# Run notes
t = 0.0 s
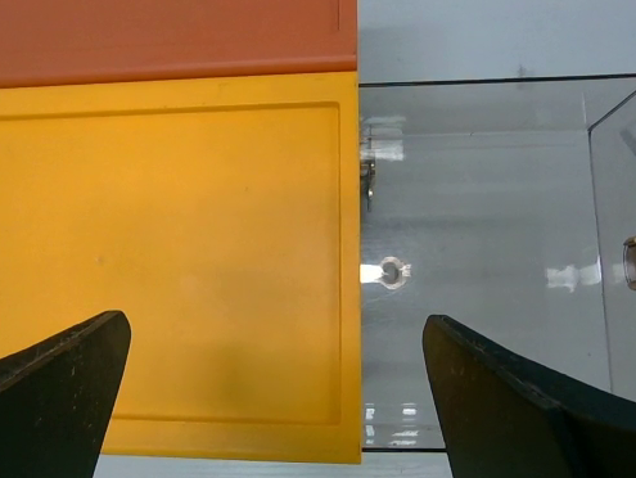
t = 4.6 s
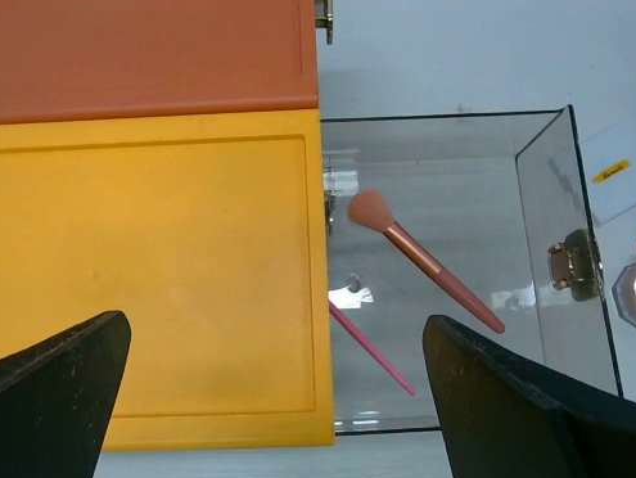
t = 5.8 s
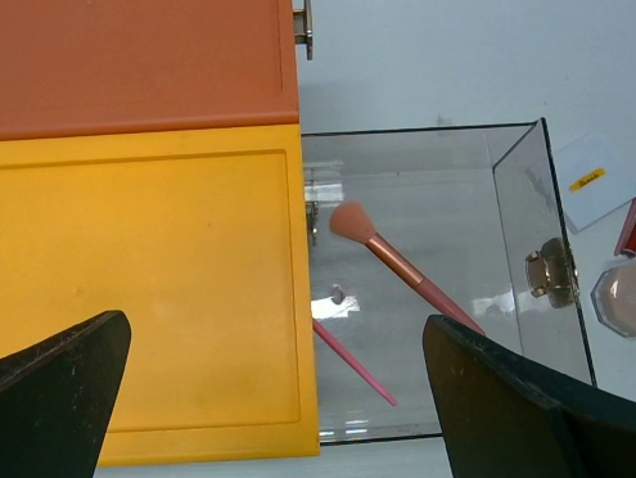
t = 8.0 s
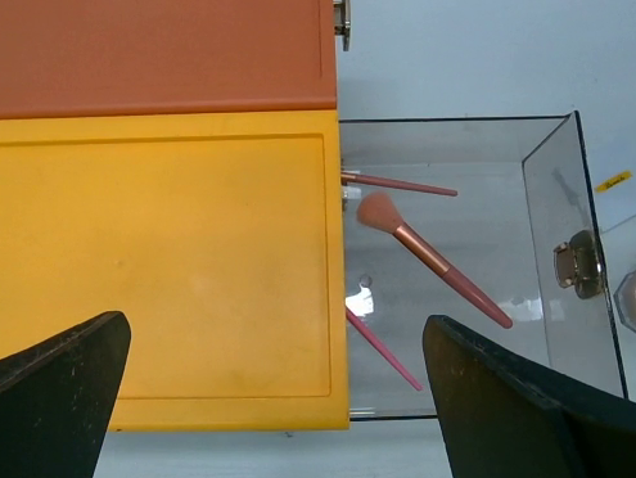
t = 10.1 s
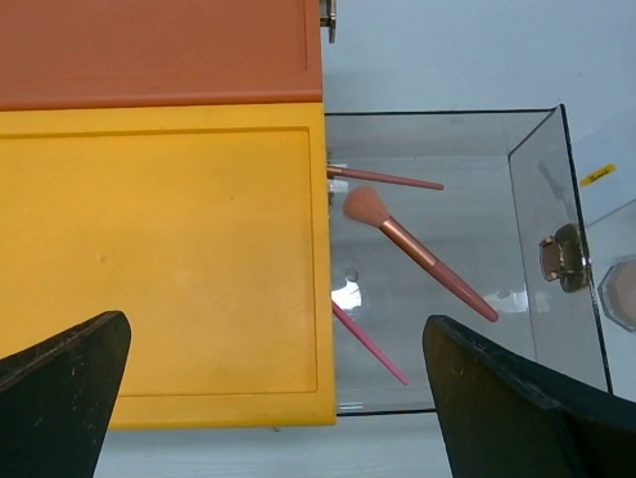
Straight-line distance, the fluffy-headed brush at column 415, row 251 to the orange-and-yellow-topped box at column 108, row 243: 18 cm.
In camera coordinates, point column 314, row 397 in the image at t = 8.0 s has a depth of 23 cm.
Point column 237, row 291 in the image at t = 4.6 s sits 23 cm from the camera.
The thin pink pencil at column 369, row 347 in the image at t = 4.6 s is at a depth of 45 cm.
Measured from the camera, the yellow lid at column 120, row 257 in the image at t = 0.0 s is 21 cm away.
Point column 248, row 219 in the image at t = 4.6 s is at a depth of 24 cm.
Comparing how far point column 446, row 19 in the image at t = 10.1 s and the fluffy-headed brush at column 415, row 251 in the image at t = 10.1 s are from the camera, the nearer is the fluffy-headed brush at column 415, row 251 in the image at t = 10.1 s.
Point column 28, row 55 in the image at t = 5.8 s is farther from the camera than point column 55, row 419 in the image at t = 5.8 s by 17 cm.
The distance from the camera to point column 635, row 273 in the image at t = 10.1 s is 46 cm.
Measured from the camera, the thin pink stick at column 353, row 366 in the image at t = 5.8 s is 45 cm away.
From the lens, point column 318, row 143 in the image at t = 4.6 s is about 25 cm away.
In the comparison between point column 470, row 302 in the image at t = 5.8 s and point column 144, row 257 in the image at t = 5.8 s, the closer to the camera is point column 144, row 257 in the image at t = 5.8 s.
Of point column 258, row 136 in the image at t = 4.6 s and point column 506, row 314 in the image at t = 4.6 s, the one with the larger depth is point column 506, row 314 in the image at t = 4.6 s.
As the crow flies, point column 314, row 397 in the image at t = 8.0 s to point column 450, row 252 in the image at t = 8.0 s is 30 cm.
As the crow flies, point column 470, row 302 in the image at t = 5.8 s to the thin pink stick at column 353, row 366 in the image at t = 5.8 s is 12 cm.
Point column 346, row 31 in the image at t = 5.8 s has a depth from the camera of 55 cm.
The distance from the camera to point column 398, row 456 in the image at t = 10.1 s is 44 cm.
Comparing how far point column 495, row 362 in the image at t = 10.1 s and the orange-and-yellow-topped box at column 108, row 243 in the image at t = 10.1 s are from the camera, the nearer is point column 495, row 362 in the image at t = 10.1 s.
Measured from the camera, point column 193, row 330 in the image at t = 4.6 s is 23 cm away.
